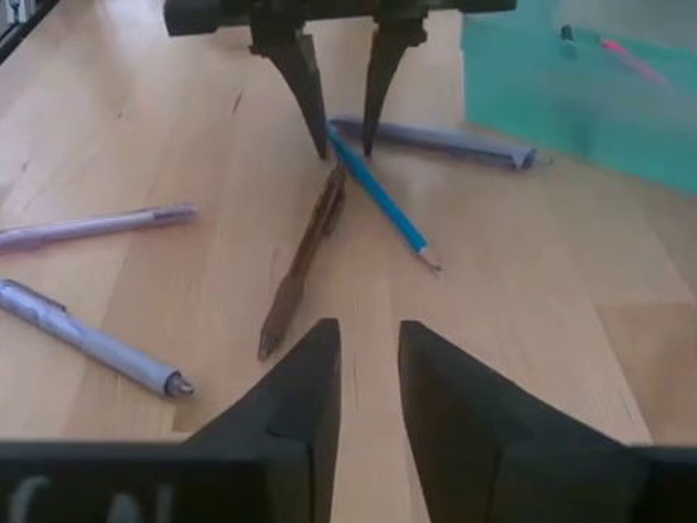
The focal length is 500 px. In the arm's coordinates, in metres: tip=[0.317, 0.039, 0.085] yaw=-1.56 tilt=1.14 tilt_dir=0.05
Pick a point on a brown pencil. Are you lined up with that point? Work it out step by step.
Brown pencil: pixel (305, 259)
Going straight down, the gripper lands at: (374, 508)
Offset right in the picture ≈ -0.028 m
Offset up in the picture ≈ 0.120 m
Picture right, in the arm's axes = (cos(yaw), sin(yaw)) = (cos(-1.56), sin(-1.56)) = (0.011, -1.000)
Picture up, in the arm's axes = (-sin(yaw), cos(yaw)) = (1.000, 0.011)
Move = offset right × picture right + offset up × picture up = -0.028 × (0.011, -1.000) + 0.120 × (1.000, 0.011) = (0.120, 0.029) m
Target = tip + move = (0.317, 0.039) + (0.120, 0.029) = (0.437, 0.068) m
Length of the move = √(0.120² + 0.029²) = 0.123 m
Lined up (within 0.02 m)? 0.123 ≥ 0.02, so no
